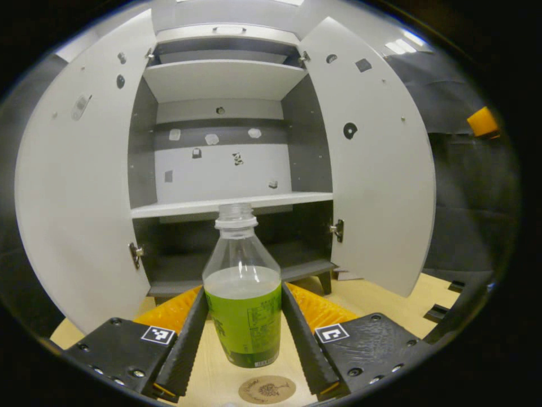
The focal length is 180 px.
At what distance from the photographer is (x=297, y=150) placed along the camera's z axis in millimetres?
571

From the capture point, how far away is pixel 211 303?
0.11 m

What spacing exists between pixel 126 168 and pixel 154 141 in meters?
0.31

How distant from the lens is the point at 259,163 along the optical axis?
610mm

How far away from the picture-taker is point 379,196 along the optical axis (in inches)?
11.08

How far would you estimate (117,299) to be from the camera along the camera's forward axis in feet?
0.49

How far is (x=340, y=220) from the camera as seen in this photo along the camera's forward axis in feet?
1.25

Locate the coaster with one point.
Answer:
(267, 389)

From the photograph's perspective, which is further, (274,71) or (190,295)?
(274,71)

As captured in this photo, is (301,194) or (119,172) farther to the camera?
(301,194)

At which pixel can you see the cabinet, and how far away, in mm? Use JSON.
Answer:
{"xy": [224, 79], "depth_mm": 426}

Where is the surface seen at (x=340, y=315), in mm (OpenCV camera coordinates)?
(45, 76, 84)

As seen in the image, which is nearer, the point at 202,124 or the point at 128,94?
the point at 128,94

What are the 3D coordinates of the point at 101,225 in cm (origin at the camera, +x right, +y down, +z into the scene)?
(-22.3, 3.4, 15.9)

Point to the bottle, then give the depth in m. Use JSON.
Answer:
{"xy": [243, 282], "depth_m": 0.109}

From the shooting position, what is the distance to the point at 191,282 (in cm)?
34.0

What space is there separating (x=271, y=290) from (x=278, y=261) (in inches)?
14.12

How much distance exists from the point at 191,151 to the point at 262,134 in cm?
26.0

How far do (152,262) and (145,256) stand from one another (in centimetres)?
6.0

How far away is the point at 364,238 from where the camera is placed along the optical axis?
319mm
